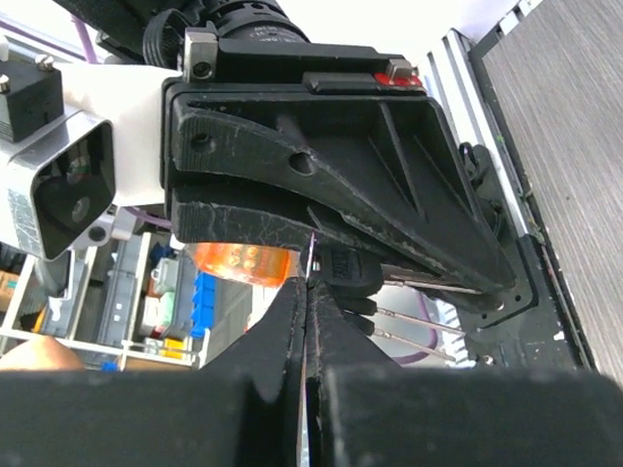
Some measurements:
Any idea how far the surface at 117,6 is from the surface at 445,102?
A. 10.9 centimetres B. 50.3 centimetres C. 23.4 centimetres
B
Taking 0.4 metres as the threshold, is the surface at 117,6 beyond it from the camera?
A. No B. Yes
A
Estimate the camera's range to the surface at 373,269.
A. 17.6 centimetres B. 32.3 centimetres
A
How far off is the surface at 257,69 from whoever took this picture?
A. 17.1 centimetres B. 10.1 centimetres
A
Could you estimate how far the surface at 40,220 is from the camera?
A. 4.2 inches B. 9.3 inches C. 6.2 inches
C
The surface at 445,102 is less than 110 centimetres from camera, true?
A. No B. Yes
B
